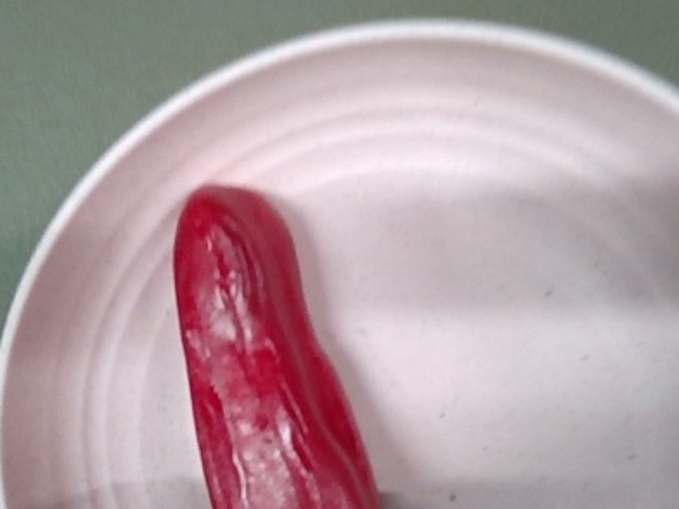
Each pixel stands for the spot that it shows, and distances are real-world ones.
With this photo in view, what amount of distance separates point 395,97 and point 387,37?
0.050 ft

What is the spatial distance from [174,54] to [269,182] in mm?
43

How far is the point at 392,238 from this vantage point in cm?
16.5

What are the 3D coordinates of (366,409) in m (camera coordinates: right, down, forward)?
(0.007, 0.039, 0.167)

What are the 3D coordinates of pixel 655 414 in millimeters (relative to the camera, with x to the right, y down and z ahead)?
(76, 39, 158)

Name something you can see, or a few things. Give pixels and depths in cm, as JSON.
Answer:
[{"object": "pink plate", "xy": [619, 333], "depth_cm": 15.8}]

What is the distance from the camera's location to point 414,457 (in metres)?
0.166

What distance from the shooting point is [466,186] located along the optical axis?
0.161 metres

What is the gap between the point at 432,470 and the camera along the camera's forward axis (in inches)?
6.52

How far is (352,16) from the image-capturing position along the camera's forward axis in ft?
0.552

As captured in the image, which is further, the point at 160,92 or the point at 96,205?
the point at 160,92

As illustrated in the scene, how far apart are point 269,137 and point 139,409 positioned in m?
0.075

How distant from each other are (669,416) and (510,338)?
0.043m

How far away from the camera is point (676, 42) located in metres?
0.160

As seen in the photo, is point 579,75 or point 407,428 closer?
point 579,75

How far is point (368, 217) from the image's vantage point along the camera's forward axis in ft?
0.540

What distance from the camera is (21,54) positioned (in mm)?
178
